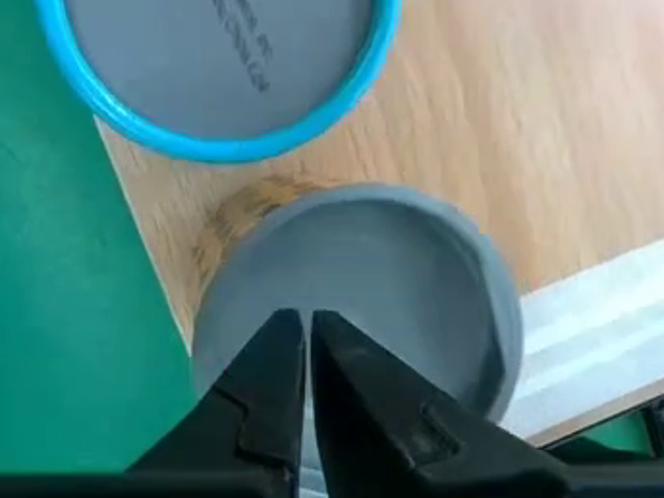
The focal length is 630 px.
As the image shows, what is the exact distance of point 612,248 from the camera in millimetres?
200

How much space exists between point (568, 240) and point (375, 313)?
0.088 metres

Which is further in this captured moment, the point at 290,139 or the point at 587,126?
the point at 587,126

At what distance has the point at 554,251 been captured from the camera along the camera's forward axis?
196 millimetres

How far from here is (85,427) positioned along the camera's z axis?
316 mm

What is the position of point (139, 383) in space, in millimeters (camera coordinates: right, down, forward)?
(-101, 70, 320)

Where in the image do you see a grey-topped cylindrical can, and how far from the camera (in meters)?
[388, 288], 0.135 meters

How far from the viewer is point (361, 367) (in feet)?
0.271

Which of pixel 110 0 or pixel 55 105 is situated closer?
pixel 110 0

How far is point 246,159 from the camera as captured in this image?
113 mm

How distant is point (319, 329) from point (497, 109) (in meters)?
0.113

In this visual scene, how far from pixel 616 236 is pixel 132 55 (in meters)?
0.155

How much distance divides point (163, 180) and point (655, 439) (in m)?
0.342

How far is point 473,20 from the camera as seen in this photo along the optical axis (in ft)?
0.586

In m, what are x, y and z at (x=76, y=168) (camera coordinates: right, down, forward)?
(-0.126, -0.039, 0.295)

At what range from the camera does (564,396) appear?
20.9 cm

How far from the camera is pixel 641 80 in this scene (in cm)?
19.2

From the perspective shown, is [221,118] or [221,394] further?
[221,118]
